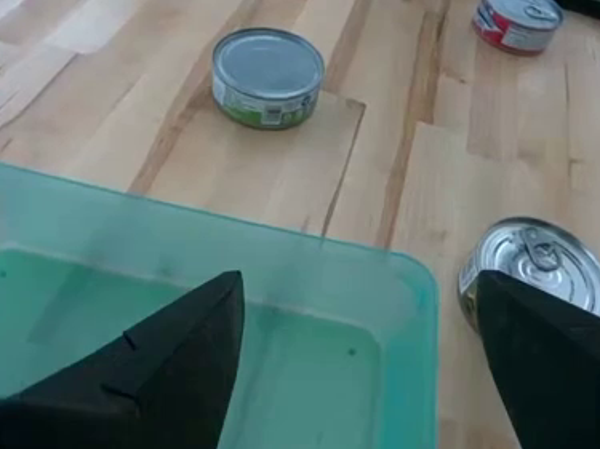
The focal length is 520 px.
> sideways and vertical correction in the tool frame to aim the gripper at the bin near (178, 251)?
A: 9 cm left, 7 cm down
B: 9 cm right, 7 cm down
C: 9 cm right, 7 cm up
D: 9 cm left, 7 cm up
A
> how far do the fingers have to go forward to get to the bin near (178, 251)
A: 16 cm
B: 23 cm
A
